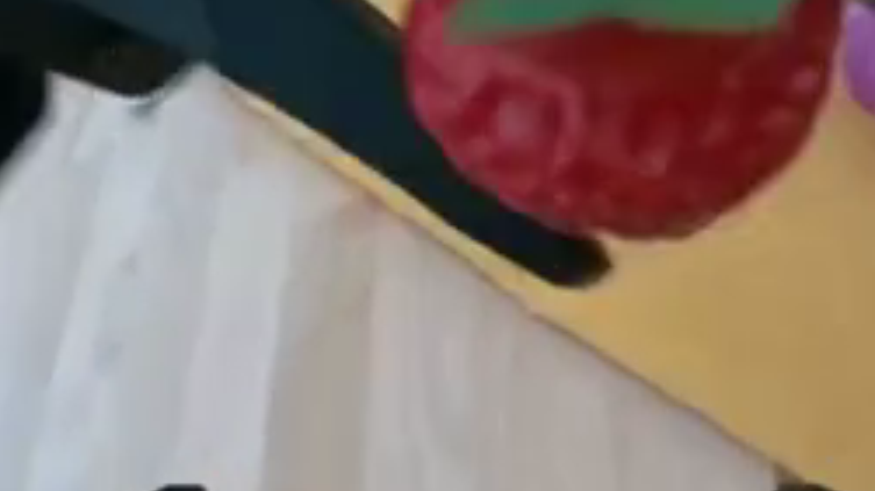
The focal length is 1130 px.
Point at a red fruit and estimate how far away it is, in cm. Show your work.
Pixel: (615, 123)
Opposite edges: (415, 113), (829, 83)
Span in pixels = √((829 - 415)² + (113 - 83)²) = 415 px
Actual span ≈ 3.1 cm
Distance = focal length · actual span / span in pixels = 1130 · 3.1 / 415 = 8.4 cm
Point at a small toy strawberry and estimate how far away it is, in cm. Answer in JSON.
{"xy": [622, 22], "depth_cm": 7.7}
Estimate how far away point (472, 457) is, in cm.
37.0
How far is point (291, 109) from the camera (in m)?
0.101
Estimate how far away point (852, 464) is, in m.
0.286
